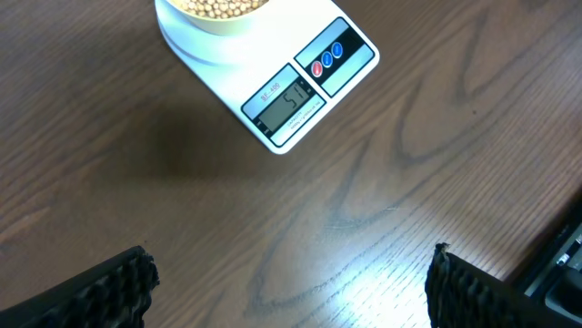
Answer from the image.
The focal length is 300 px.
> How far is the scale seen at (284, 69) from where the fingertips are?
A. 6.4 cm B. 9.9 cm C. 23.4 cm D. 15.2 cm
C.
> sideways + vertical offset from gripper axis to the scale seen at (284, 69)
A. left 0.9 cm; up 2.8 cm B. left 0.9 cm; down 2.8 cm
A.
